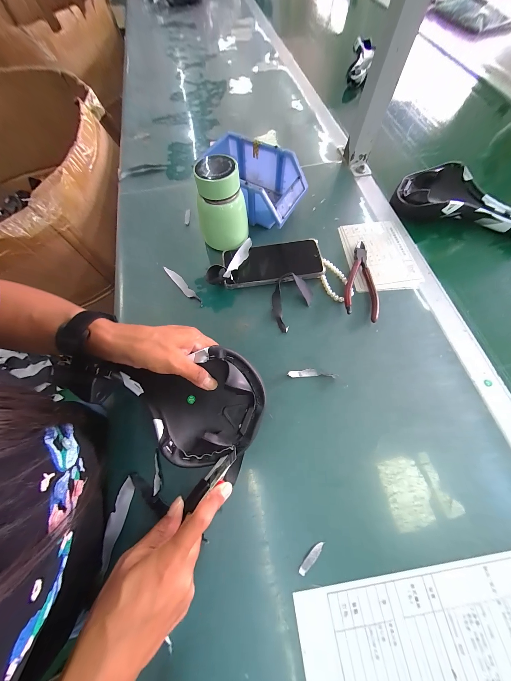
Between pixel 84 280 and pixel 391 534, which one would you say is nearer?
pixel 391 534

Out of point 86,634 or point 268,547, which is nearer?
point 86,634

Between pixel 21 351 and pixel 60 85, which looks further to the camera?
pixel 60 85

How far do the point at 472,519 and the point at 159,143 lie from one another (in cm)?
90.1

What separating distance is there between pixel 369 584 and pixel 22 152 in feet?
4.309

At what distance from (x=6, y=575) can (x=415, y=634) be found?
34.9cm

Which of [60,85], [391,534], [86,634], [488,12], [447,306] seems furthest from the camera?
[488,12]

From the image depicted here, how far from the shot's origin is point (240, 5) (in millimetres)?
1015

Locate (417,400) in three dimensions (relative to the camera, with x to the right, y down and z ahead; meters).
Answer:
(0.222, 0.083, 0.310)

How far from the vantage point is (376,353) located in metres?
0.332

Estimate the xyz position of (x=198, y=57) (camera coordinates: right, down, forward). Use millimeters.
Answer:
(-193, -950, 756)

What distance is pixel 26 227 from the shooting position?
0.401 meters

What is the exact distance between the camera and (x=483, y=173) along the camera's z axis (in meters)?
0.805

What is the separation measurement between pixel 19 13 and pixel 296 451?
2.063 metres

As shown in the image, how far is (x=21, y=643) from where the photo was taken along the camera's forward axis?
122mm

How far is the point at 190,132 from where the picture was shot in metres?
0.565

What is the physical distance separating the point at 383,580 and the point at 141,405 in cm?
35.0

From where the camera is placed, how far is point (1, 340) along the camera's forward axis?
9.05 inches

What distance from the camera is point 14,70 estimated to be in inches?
24.01

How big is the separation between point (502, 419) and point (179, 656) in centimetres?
45.1

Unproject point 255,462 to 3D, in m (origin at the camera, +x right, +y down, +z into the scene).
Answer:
(0.000, 0.158, 0.292)

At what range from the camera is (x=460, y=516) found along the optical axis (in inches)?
10.17

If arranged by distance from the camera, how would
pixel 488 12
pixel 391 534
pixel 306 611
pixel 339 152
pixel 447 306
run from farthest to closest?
pixel 488 12
pixel 339 152
pixel 447 306
pixel 391 534
pixel 306 611
